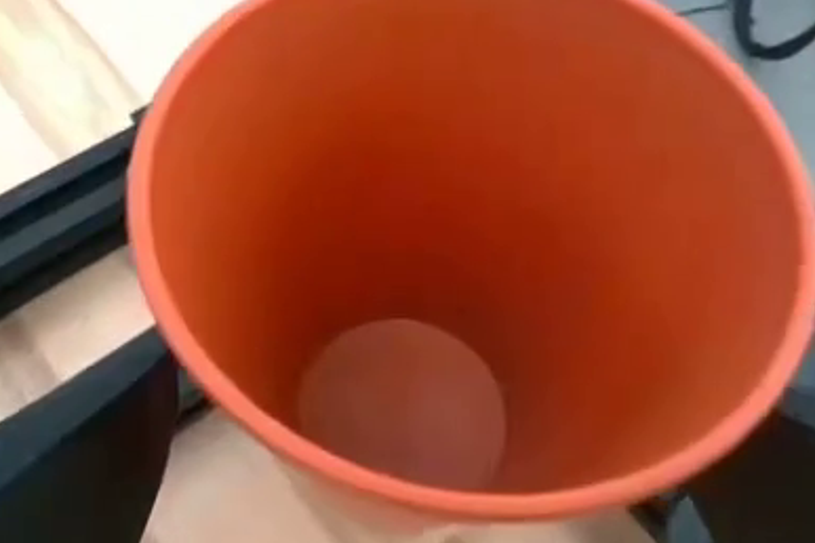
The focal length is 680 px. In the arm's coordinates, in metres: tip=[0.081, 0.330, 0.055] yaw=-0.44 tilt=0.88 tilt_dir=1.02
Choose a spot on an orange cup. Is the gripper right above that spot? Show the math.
Orange cup: pixel (470, 203)
Spot straight below the gripper: (379, 460)
Error right in the picture ≈ 0.008 m
Error up in the picture ≈ 0.032 m
Picture right, in the arm's axes = (cos(yaw), sin(yaw)) = (cos(-0.44), sin(-0.44)) = (0.905, -0.426)
Picture up, in the arm's axes = (-sin(yaw), cos(yaw)) = (0.426, 0.905)
Move = error right × picture right + error up × picture up = 0.008 × (0.905, -0.426) + 0.032 × (0.426, 0.905) = (0.021, 0.026) m
New position = tip + move = (0.081, 0.330) + (0.021, 0.026) = (0.102, 0.356) m
Distance to move = √(0.021² + 0.026²) = 0.033 m
Lined up (within 0.02 m)? 0.033 ≥ 0.02, so no
